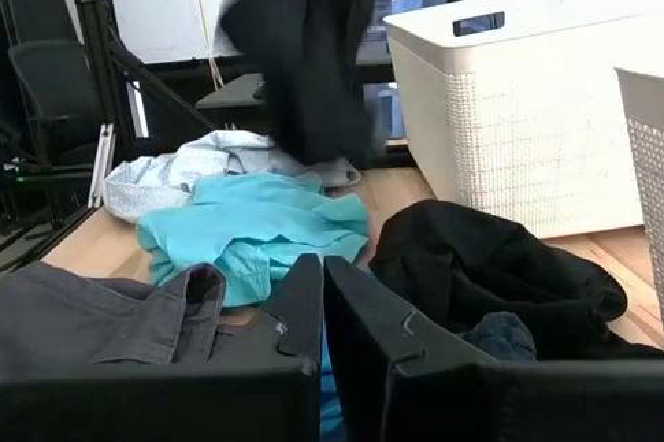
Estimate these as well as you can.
Q: What is the Euclidean distance from the gripper fingertips to the black garment at 460,259? Use a full sentence.
A: From the end effector fingertips to the black garment at 460,259 it is 0.279 m.
Q: What is the Euclidean distance from the gripper fingertips to the teal garment at 259,218? Use a full sentence.
A: From the end effector fingertips to the teal garment at 259,218 it is 0.351 m.
